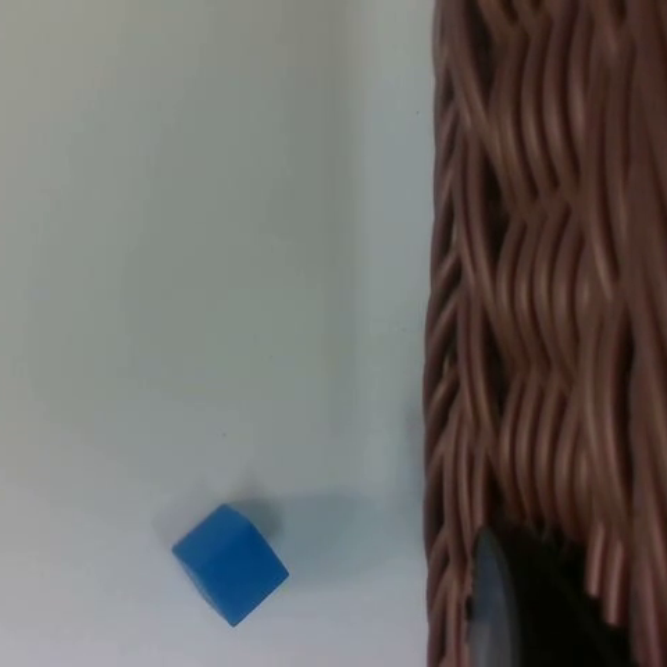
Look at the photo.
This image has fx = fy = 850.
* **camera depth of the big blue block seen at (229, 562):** 12.9 in
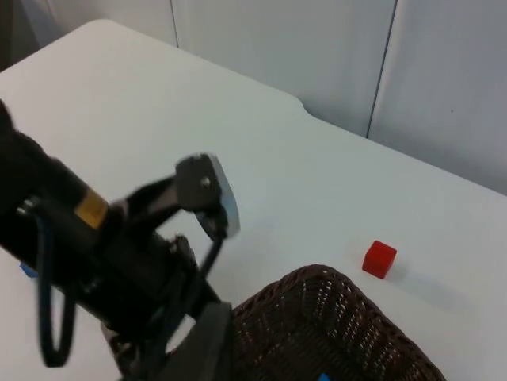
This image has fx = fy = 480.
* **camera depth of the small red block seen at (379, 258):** 22.5 in
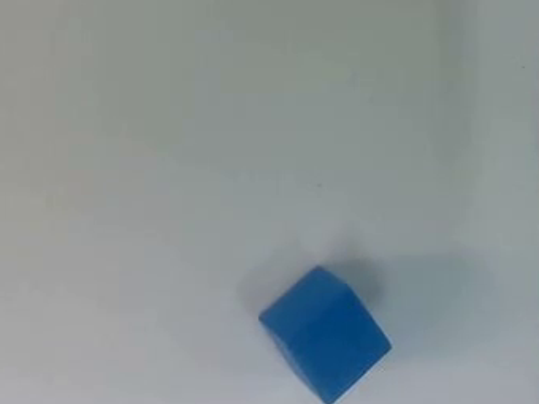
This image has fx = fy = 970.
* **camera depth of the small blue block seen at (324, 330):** 12.9 in
